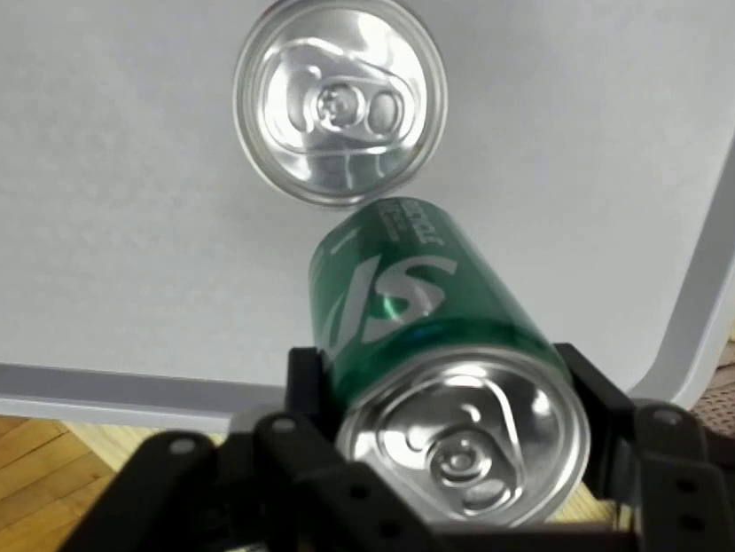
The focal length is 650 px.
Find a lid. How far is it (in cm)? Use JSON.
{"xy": [467, 429], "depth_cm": 13.6}
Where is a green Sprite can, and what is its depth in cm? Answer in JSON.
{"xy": [455, 396], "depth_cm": 13.4}
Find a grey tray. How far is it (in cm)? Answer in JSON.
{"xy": [49, 249], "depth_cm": 29.2}
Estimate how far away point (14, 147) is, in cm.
27.3
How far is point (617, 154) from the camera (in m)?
0.269
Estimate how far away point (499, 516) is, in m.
0.142
